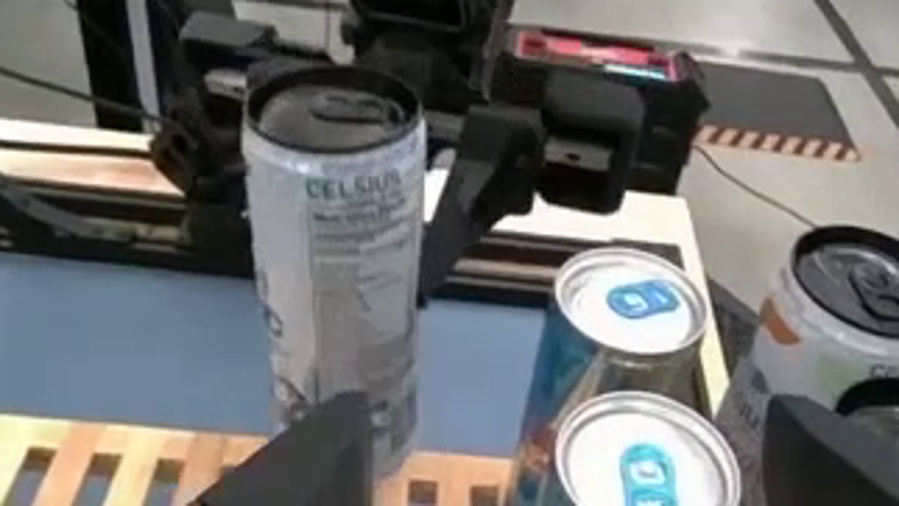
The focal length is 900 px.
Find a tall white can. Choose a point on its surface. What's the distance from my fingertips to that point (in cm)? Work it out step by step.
Where the fingertips would meet: pixel (592, 433), depth ≈ 10.9 cm
Tall white can: pixel (333, 118), depth ≈ 27.9 cm
Ahead = object depth - fingertip depth = 27.9 - 10.9 = 17.0 cm
Right of the fingertips ≈ -6.4 cm
Down from the fingertips ≈ -6.9 cm
Distance = sqrt(ahead^2 + right^2 + down^2) = sqrt(17.0^2 + (-6.4)^2 + (-6.9)^2) = 19.4 cm
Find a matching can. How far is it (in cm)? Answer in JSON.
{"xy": [643, 476], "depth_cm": 24.3}
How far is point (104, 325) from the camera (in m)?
0.649
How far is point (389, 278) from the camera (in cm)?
30.0
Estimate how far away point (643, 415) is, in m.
0.260
